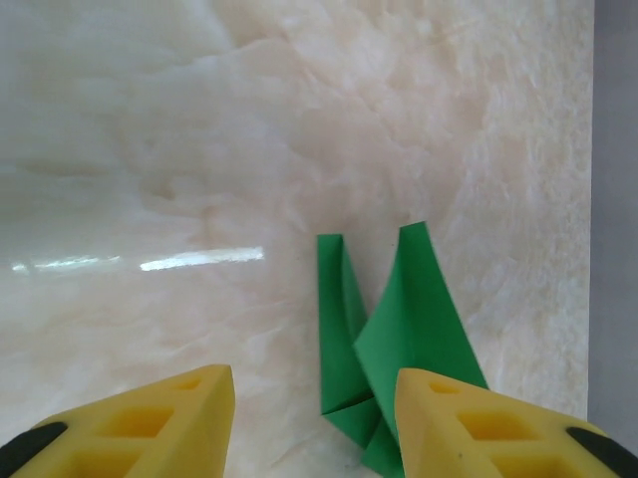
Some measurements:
Q: Which has the larger depth value, pixel (328, 58) or pixel (226, 32)? Answer in JSON.
A: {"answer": "pixel (328, 58)"}
Q: Which one's further back, pixel (408, 88) or pixel (212, 453)? Answer in JSON.
A: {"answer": "pixel (408, 88)"}
Q: How far apart are pixel (212, 453) and pixel (294, 79) in real space, point to point (centimeters)? Answer in JSON.
A: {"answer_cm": 16.9}
Q: Estimate the camera's range to pixel (66, 267). [centimeters] Answer in JSON.
A: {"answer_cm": 13.4}
Q: Give an estimate of the distance between pixel (226, 32) and pixel (66, 267). [centimeters] Answer in JSON.
A: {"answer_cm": 11.6}
